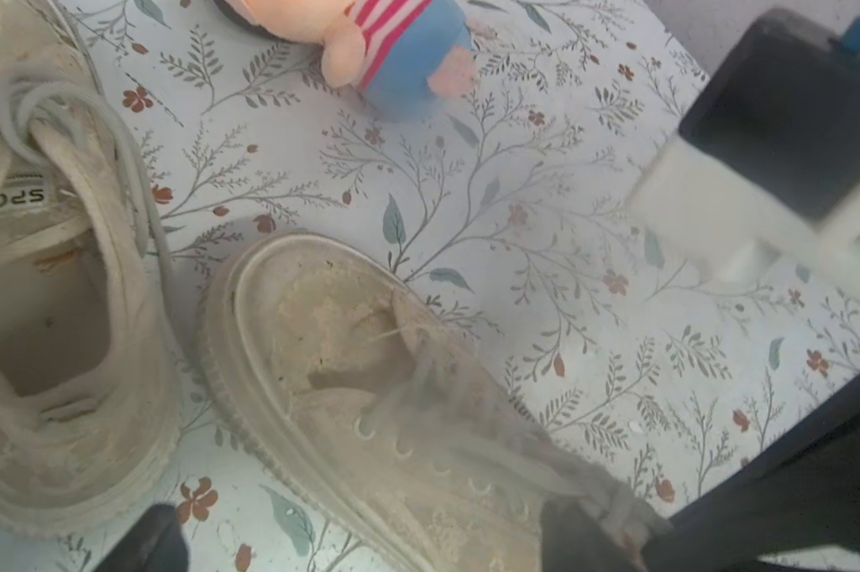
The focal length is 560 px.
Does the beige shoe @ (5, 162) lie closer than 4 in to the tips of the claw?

no

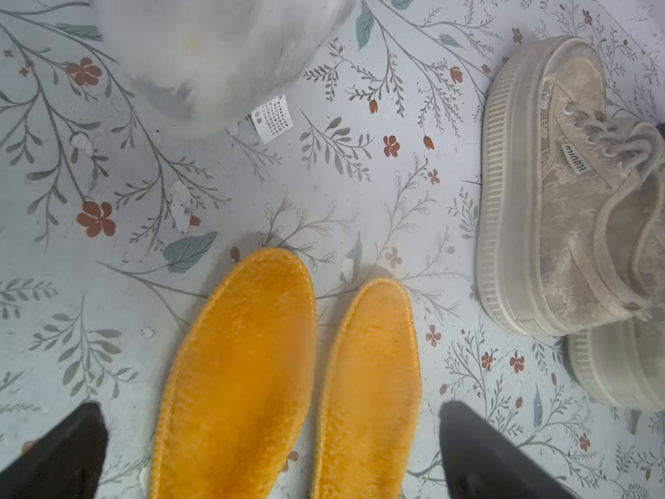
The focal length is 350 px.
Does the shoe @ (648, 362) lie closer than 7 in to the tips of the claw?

no

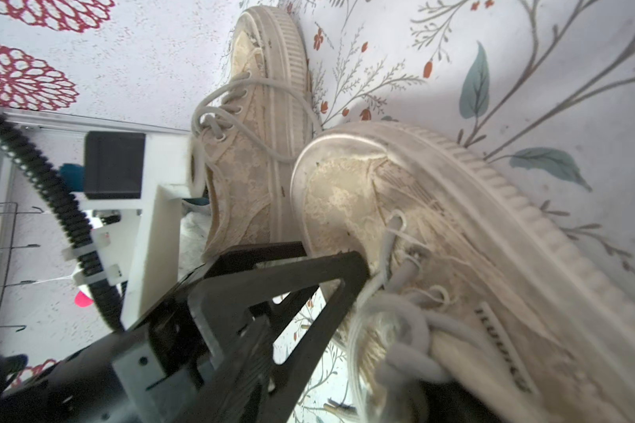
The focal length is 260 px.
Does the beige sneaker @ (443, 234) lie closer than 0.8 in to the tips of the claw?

no

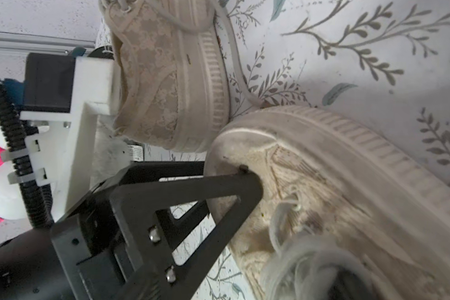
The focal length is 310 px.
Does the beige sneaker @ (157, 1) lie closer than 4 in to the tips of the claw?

no

